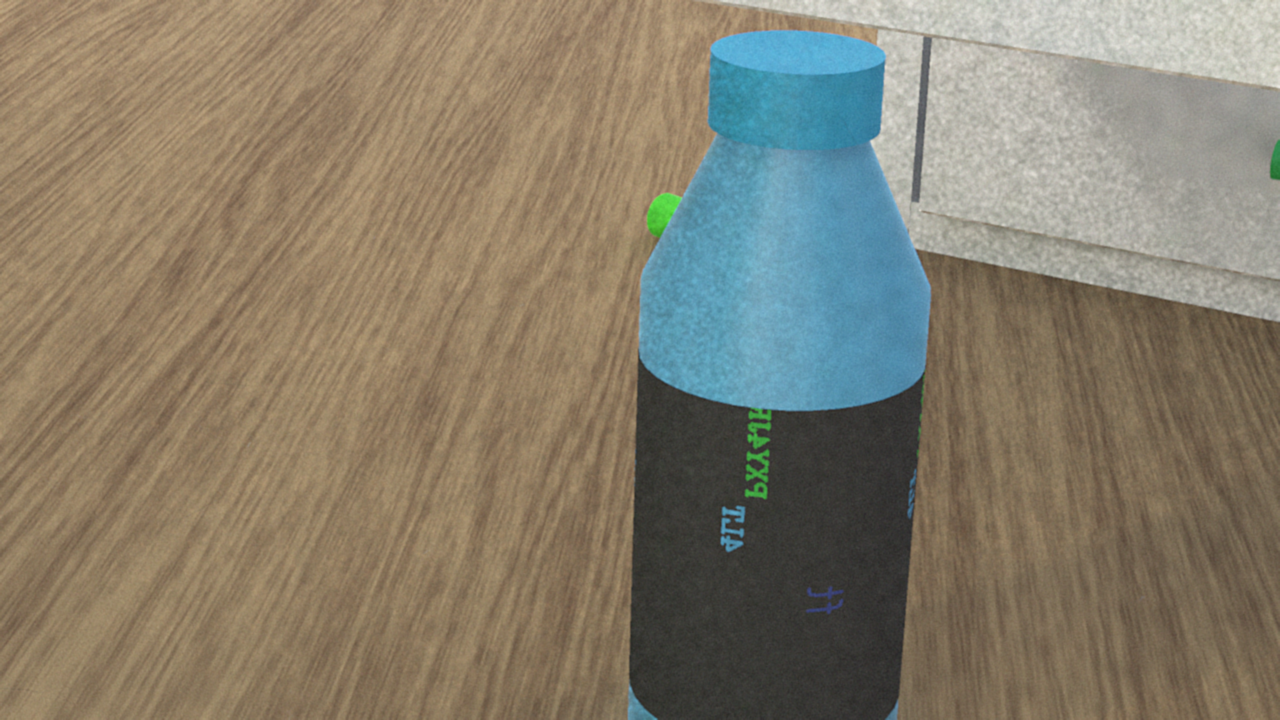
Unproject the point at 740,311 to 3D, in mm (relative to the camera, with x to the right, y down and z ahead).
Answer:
(17, -8, 383)

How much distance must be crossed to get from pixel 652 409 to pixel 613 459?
0.533 ft

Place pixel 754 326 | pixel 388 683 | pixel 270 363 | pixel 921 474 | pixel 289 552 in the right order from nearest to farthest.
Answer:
pixel 754 326
pixel 388 683
pixel 289 552
pixel 921 474
pixel 270 363

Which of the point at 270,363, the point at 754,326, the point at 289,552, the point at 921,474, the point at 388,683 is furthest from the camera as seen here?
the point at 270,363

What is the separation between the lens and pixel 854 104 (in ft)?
1.248

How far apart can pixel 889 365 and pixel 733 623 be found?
54mm

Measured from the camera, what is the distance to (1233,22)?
434 millimetres

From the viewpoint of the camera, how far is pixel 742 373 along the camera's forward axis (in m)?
0.385

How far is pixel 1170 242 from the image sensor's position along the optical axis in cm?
66.2

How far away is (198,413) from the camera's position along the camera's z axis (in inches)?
22.94

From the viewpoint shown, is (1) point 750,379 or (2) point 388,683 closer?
(1) point 750,379

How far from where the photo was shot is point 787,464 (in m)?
0.390

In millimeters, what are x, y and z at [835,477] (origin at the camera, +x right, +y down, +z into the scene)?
(34, 20, 393)

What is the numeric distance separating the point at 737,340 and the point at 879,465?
3.6 centimetres

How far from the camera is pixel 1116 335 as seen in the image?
65.2 cm

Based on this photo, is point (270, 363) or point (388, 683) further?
point (270, 363)

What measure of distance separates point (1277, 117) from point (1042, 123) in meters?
0.069

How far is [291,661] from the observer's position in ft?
1.531

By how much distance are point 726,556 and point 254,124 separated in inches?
18.49

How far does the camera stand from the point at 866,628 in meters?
0.409

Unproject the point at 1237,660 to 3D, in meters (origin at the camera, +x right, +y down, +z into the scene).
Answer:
(0.125, 0.063, 0.478)

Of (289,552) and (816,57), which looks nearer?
(816,57)

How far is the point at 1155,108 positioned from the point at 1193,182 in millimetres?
24
